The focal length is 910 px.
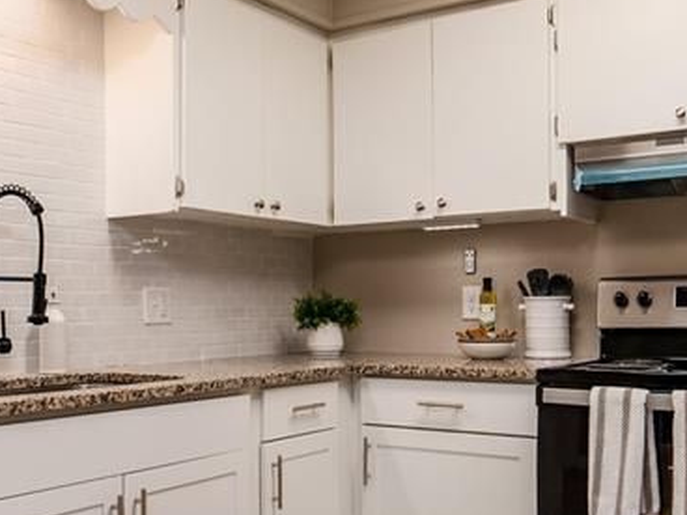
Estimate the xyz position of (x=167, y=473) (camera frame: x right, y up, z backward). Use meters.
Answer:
(-0.44, -0.54, -2.26)

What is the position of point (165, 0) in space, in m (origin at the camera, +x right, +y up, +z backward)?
(-0.54, 0.77, -2.84)

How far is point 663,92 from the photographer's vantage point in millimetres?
2839

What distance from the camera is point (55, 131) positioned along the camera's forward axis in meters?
2.82

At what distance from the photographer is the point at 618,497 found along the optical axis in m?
2.37

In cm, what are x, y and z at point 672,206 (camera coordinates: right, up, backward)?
(111, 17, -308)

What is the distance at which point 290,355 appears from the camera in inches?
144

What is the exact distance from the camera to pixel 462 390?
2.76 m

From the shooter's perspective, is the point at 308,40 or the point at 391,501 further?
the point at 308,40

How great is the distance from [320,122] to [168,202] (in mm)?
846

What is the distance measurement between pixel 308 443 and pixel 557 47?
1513 millimetres

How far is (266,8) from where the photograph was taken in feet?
10.8

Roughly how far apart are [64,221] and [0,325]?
41 cm

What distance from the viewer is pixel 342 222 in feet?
11.4

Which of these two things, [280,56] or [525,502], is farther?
[280,56]

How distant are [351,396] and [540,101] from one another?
1.16 meters

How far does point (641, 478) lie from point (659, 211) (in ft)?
3.60

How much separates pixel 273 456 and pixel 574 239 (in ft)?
4.50

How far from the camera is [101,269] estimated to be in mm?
2933

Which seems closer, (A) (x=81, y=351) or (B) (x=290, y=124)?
(A) (x=81, y=351)

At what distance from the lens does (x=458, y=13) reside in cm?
327
